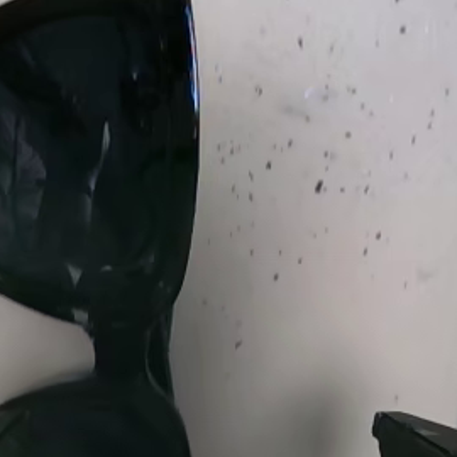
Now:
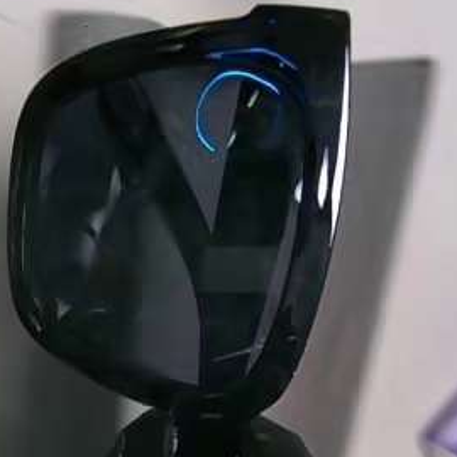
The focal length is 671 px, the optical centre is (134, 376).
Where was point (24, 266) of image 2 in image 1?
moved
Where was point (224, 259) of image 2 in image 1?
moved
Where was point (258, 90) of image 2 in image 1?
moved
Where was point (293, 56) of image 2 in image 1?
moved
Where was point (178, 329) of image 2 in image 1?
moved
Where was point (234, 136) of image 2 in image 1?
moved
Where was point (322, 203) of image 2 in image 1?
moved
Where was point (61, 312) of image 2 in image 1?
moved
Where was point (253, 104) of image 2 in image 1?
moved
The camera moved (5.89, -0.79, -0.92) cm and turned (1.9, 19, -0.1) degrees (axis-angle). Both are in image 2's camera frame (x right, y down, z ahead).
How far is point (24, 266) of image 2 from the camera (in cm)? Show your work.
Same point in image 1: it moved, so can't triangulate
Estimated depth ~ 11.1 cm
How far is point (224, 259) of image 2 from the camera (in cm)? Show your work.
Same point in image 1: it moved, so can't triangulate
Estimated depth ~ 11.0 cm
